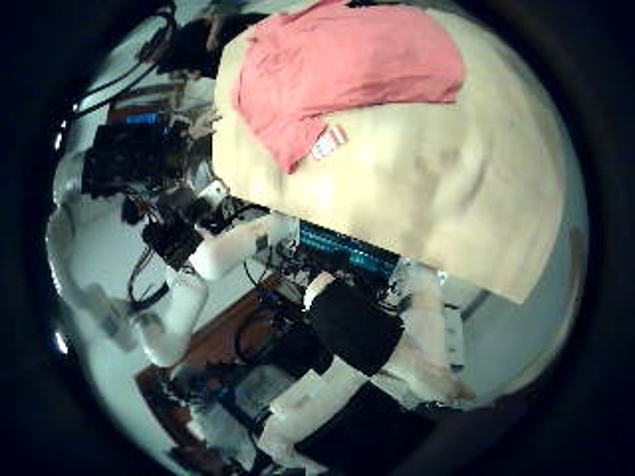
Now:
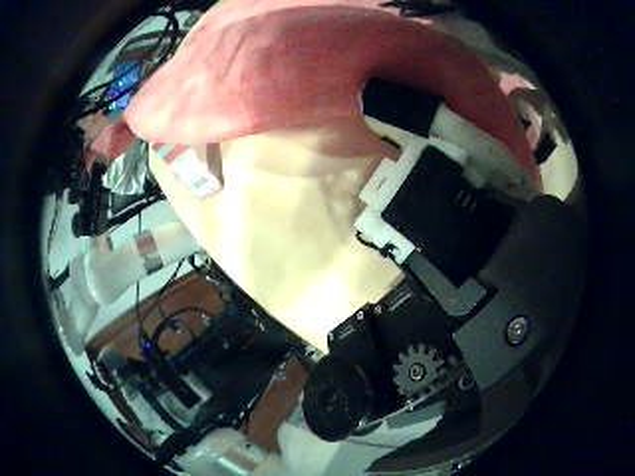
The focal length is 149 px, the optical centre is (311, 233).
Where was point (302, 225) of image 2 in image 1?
[379, 168]
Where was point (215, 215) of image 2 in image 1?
[322, 186]
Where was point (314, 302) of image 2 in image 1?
[393, 208]
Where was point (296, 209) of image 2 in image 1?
[374, 162]
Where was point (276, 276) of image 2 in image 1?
[369, 203]
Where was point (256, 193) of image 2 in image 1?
[353, 163]
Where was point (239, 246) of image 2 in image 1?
[342, 198]
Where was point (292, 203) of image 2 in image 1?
[372, 161]
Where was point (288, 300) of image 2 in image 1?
[378, 217]
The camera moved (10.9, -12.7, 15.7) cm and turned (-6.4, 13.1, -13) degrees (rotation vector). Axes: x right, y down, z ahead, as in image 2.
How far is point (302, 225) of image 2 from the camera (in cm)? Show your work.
Match in image 1: (379, 168)
Lens distortion: too large to triangulate
Estimated depth ≈ 12.4 cm
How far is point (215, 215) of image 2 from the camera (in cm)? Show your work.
Match in image 1: (322, 186)
Lens distortion: too large to triangulate
Estimated depth ≈ 18.2 cm
